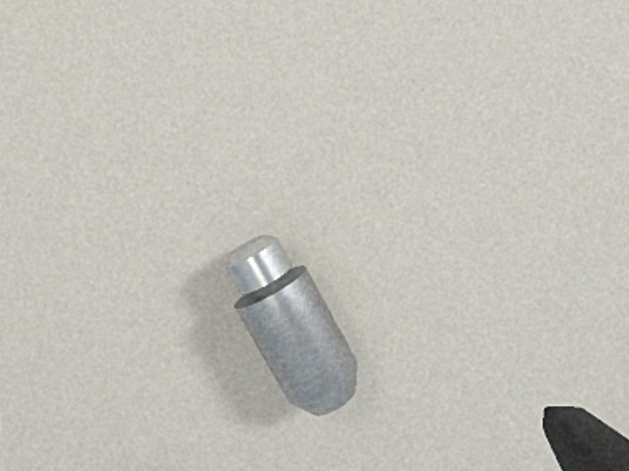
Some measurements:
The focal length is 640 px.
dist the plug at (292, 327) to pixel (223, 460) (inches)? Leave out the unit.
2.5

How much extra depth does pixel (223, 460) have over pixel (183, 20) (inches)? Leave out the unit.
1.1

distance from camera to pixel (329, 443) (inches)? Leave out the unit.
8.2

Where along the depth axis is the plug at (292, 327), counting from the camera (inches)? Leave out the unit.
7.0

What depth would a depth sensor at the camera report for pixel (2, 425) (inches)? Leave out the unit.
8.4

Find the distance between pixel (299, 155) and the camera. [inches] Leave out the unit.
7.5

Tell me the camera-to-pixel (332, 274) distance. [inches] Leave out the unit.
7.8

